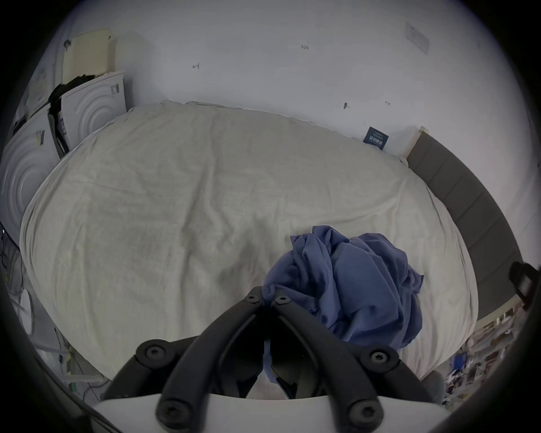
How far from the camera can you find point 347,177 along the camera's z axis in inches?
17.32

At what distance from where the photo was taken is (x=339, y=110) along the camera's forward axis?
80.3cm

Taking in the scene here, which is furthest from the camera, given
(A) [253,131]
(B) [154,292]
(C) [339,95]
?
(C) [339,95]

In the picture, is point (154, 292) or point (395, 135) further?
point (395, 135)

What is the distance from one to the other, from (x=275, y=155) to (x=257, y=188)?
158 mm

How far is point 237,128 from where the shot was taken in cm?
51.6

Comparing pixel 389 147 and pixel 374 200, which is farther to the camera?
pixel 389 147

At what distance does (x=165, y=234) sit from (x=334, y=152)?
602 millimetres

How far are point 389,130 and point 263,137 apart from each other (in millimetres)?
977

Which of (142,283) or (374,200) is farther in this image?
(374,200)

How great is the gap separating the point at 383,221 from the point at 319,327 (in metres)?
0.395

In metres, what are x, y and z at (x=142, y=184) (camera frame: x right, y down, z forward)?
(-0.271, -0.069, 0.266)

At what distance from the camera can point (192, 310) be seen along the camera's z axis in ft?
0.538

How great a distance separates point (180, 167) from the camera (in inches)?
12.45

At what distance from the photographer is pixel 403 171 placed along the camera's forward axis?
0.669 metres

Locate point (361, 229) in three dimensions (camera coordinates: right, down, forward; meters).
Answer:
(0.200, 0.026, 0.315)

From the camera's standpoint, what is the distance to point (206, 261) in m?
0.208

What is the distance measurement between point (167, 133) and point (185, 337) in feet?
1.883

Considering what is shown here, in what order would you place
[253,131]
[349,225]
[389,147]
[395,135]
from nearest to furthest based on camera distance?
[349,225]
[253,131]
[395,135]
[389,147]

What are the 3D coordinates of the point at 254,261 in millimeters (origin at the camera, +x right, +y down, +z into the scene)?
(-23, 64, 225)

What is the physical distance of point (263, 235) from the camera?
25.4cm

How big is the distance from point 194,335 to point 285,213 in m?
0.242

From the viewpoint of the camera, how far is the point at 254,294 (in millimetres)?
97
